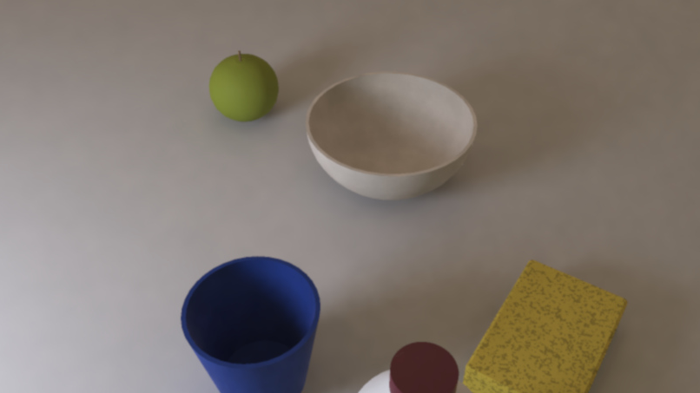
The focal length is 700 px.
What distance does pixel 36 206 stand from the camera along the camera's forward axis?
61.5 centimetres

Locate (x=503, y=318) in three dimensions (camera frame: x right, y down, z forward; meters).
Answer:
(0.106, 0.084, 0.486)

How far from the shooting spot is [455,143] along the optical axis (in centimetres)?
63.2

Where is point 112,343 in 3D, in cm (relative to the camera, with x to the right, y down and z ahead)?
(-17.3, 10.8, 51.0)

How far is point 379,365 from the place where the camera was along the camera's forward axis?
49.5 cm

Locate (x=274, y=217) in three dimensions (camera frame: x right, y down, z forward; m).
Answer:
(-0.065, 0.018, 0.603)

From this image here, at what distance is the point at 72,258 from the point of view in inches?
22.44

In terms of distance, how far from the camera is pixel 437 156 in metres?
0.644

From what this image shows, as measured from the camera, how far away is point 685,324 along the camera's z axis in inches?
20.43

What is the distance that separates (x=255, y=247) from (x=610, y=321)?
276mm

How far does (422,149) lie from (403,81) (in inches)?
2.60

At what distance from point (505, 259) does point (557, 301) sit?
0.076 metres

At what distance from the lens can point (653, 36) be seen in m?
0.809

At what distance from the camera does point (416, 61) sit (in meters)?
0.777

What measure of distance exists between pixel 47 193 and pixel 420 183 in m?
0.335

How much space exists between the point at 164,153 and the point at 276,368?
0.319m

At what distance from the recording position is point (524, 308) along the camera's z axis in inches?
19.40

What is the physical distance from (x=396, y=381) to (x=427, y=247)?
0.913 ft
